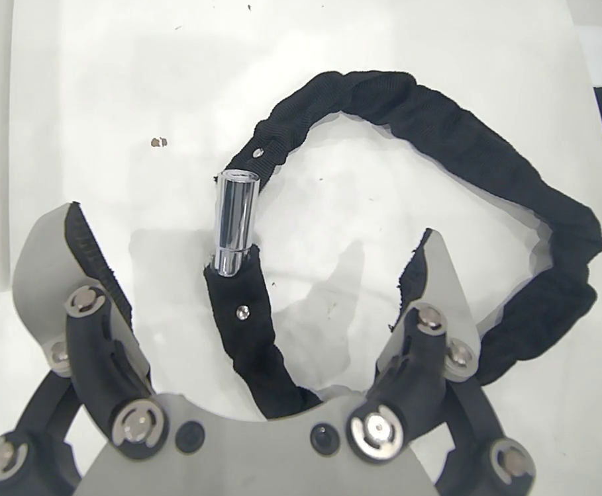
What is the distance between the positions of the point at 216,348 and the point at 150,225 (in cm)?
7.5

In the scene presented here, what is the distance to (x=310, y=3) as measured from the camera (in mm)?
188

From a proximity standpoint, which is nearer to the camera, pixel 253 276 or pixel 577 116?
pixel 253 276

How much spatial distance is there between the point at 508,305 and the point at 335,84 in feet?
0.508

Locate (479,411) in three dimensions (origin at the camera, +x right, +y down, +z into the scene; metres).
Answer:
(0.042, 0.038, 0.081)

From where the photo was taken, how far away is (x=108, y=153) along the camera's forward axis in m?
0.164

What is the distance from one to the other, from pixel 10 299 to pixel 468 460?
20.9cm

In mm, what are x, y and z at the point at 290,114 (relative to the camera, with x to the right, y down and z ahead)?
(-5, -70, 161)

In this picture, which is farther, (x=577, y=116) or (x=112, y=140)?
(x=577, y=116)

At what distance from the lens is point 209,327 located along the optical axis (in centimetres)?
16.9

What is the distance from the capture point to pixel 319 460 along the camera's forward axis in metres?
0.060

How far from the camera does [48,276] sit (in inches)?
2.88

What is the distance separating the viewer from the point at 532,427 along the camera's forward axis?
0.193m

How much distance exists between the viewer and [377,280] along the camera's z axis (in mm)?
185

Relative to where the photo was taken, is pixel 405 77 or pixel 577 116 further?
pixel 577 116

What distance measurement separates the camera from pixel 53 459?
63 mm

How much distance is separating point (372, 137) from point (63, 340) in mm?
178
